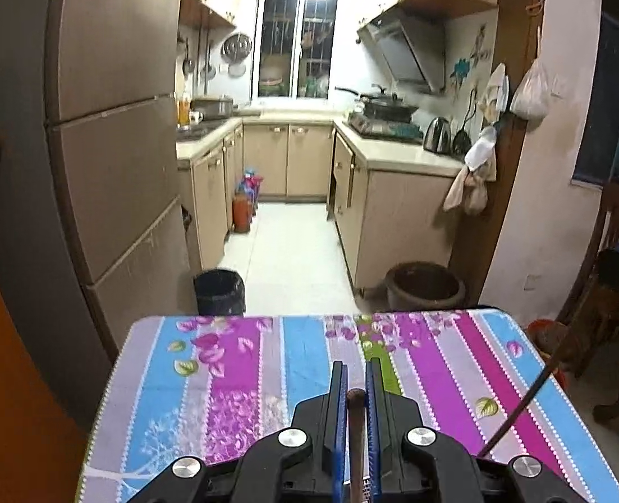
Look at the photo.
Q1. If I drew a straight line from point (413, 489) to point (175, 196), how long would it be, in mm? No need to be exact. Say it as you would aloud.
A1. One thousand one hundred eighty-three millimetres

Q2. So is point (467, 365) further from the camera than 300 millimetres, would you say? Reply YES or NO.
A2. YES

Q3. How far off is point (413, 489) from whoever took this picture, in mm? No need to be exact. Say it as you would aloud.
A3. Fifty-nine millimetres

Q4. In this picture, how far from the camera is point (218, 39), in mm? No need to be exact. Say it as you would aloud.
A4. Two thousand seven hundred forty-five millimetres

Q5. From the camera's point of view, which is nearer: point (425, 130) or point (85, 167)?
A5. Point (85, 167)

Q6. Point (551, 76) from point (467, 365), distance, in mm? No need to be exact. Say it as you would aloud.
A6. One thousand two hundred eighty millimetres

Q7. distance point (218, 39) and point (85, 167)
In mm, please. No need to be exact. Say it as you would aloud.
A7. Two thousand eight hundred fifty-two millimetres

